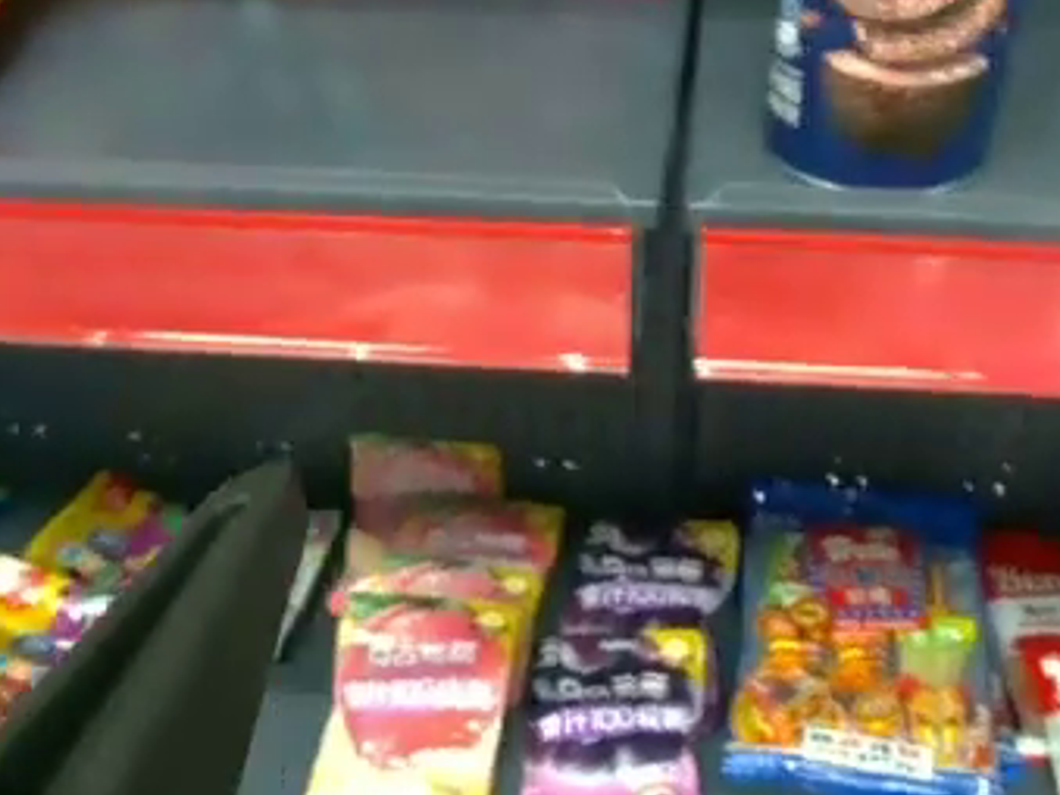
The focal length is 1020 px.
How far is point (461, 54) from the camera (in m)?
0.342
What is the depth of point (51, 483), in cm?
77.9
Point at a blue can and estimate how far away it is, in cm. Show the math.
Position in the image: (892, 29)
Edge pixels: (770, 76), (1002, 76)
Size in pixels = 1002 - 770 = 232 px
Physical size ≈ 5.9 cm
Distance = focal length × physical size / size in pixels = 1020 × 5.9 / 232 = 25.9 cm
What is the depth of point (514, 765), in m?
0.608
